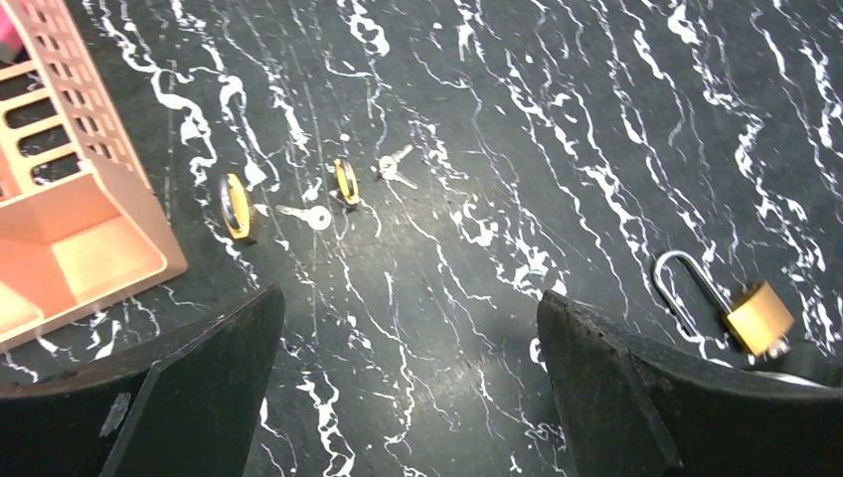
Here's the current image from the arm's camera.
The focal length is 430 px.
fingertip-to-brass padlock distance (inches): 16.3
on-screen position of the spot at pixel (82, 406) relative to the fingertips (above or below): below
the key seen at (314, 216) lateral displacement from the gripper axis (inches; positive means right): -3.1
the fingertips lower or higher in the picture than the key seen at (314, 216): lower
